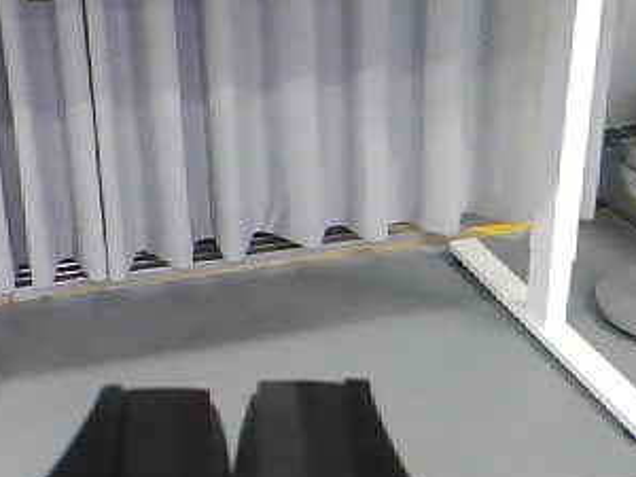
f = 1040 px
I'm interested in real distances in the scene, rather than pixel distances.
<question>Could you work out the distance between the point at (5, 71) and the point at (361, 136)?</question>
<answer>72.2 centimeters</answer>
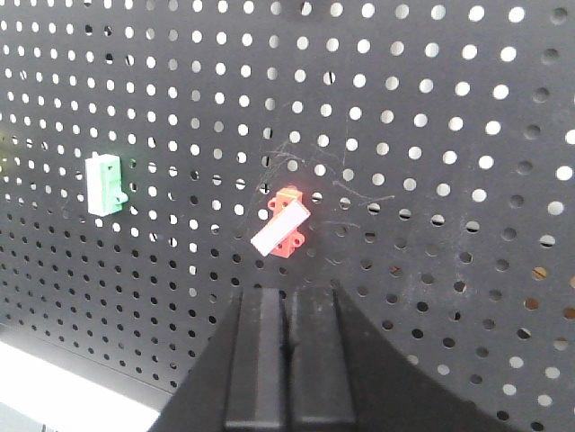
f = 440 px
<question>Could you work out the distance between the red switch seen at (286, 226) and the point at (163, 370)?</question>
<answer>17.4 centimeters</answer>
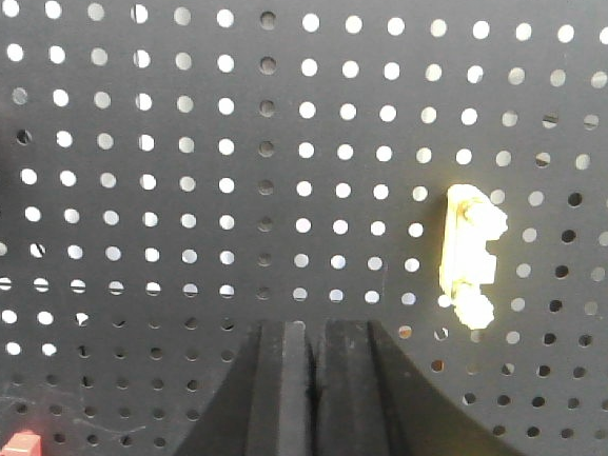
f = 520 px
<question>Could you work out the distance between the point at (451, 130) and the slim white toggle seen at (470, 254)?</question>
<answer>5.1 centimeters</answer>
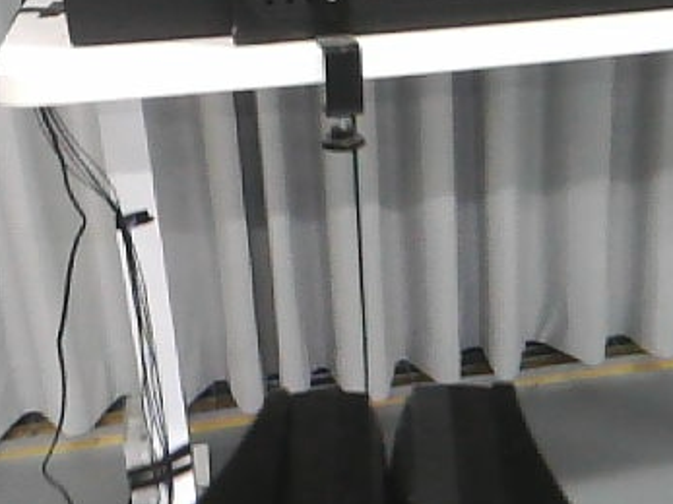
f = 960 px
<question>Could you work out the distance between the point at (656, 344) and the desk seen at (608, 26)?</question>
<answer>114.6 centimeters</answer>
